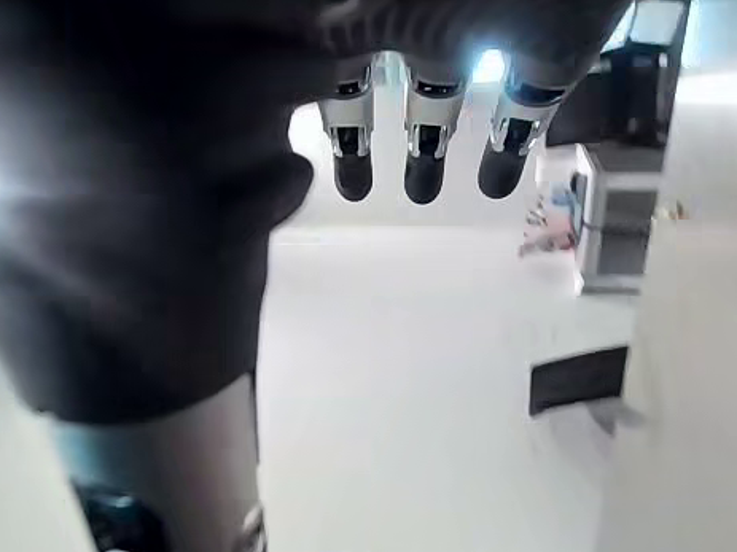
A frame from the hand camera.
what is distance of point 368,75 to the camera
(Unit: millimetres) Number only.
150
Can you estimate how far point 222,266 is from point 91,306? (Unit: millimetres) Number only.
16
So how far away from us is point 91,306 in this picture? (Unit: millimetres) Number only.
60
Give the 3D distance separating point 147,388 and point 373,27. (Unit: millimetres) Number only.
63
